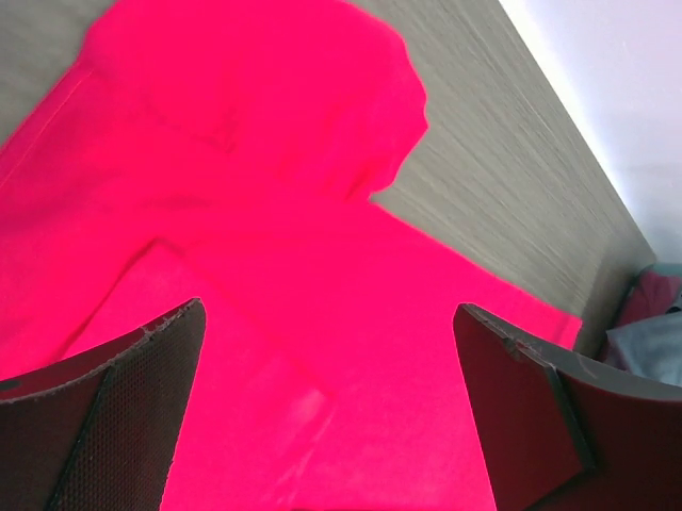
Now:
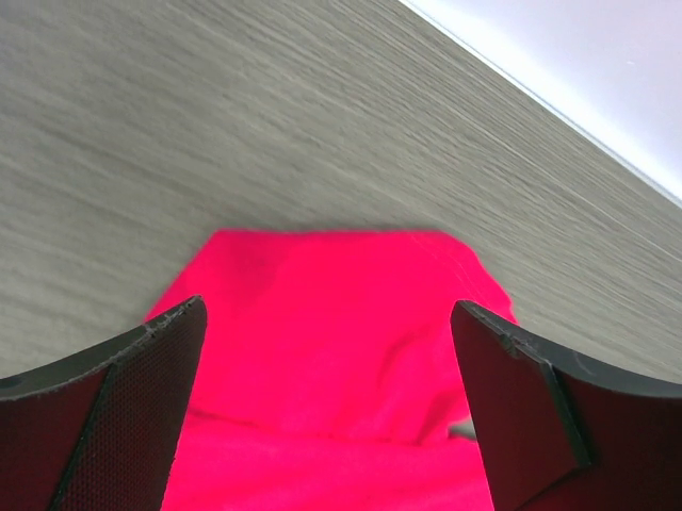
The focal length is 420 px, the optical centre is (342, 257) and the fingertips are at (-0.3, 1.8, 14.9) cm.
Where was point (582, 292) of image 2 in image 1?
[477, 123]
